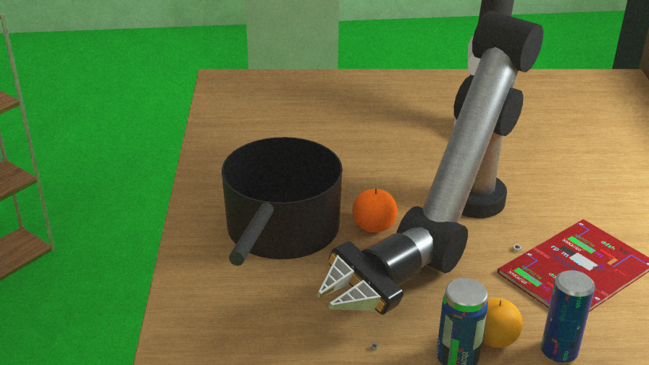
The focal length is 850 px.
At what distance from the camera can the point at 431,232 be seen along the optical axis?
4.304 feet

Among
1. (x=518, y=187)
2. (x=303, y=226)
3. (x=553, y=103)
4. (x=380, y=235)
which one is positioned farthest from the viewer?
(x=553, y=103)

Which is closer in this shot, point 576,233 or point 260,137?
point 576,233

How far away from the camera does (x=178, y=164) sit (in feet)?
5.326

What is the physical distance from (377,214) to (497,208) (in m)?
0.227

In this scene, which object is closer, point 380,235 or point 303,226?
point 303,226

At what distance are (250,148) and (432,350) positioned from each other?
19.02 inches

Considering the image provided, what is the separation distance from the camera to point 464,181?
1333 millimetres

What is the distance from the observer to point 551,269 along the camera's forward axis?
1361mm

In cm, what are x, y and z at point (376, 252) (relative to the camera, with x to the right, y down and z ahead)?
(7.6, 10.2, 123.7)

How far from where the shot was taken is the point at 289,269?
4.493 feet

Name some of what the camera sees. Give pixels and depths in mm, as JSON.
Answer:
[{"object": "jar", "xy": [462, 322], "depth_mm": 1134}, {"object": "can", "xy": [567, 316], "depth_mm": 1152}, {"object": "pot", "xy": [281, 182], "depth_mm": 1535}, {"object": "book", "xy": [579, 255], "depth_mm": 1392}]

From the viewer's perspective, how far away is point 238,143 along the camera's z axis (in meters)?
1.686

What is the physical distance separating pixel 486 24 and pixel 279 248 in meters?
0.492

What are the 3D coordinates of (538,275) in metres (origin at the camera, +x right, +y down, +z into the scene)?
(0.340, 0.148, 1.349)

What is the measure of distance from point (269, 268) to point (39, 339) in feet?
4.626

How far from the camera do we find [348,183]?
5.165 feet

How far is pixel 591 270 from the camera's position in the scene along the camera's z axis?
136.0 cm
